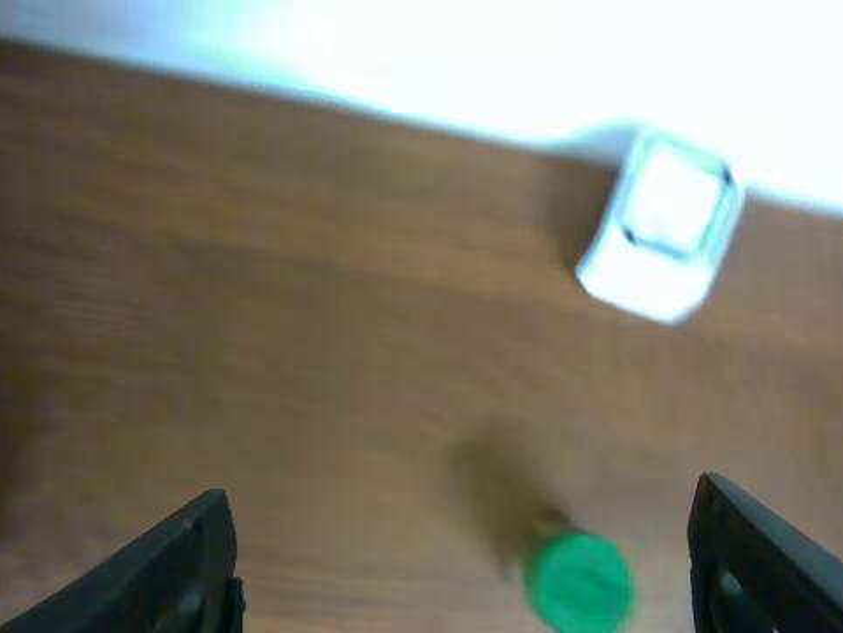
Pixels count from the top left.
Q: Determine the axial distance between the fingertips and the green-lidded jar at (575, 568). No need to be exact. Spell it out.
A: One hundred ninety-three millimetres
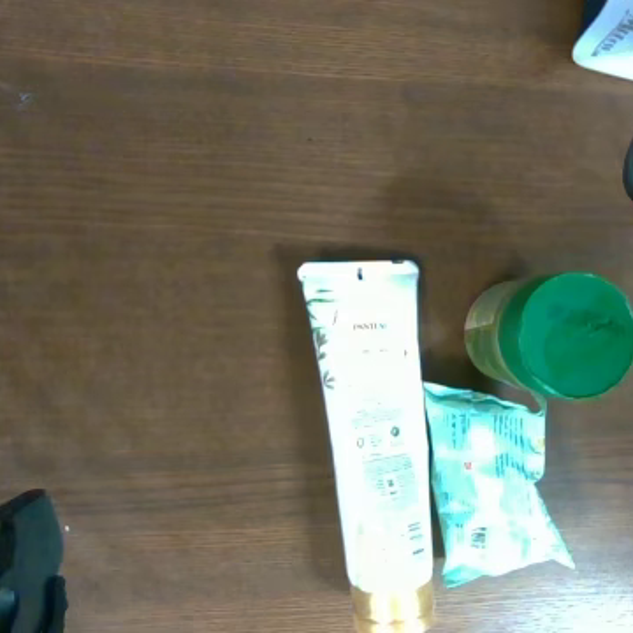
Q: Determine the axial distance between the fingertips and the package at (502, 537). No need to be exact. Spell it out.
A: One hundred seventy-six millimetres
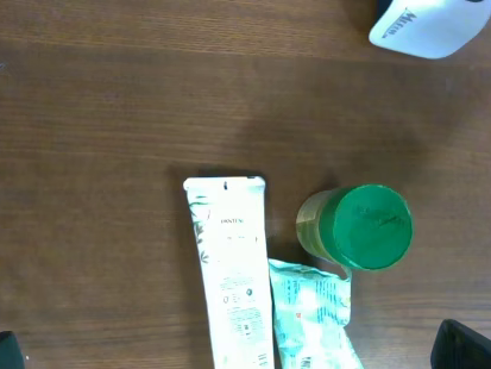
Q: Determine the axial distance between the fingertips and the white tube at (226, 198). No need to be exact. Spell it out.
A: Two hundred forty-two millimetres
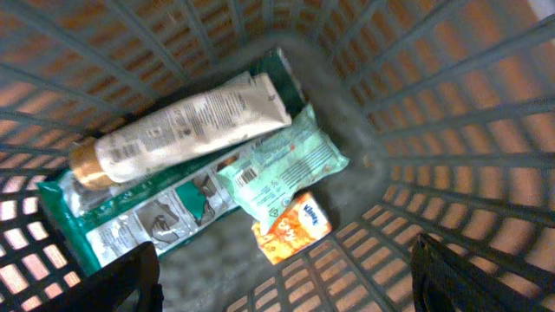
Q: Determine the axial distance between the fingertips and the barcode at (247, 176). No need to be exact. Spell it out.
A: One hundred seventy-eight millimetres
